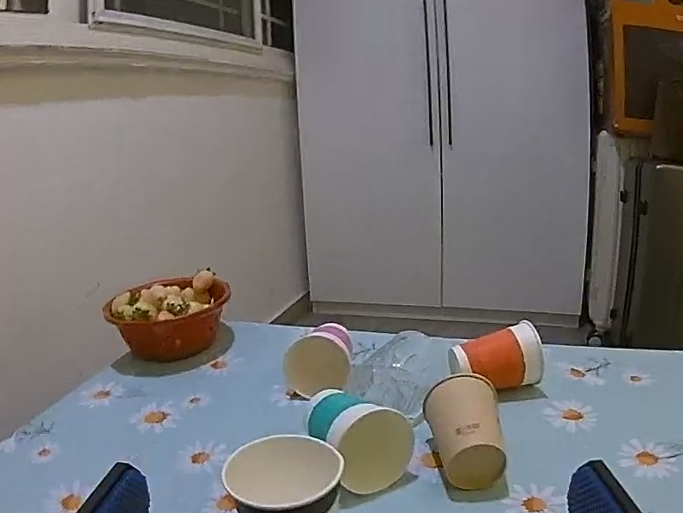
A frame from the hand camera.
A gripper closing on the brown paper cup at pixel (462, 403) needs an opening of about 56 mm.
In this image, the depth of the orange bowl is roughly 647 mm.
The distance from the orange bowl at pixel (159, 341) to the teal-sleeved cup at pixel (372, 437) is 365 mm.
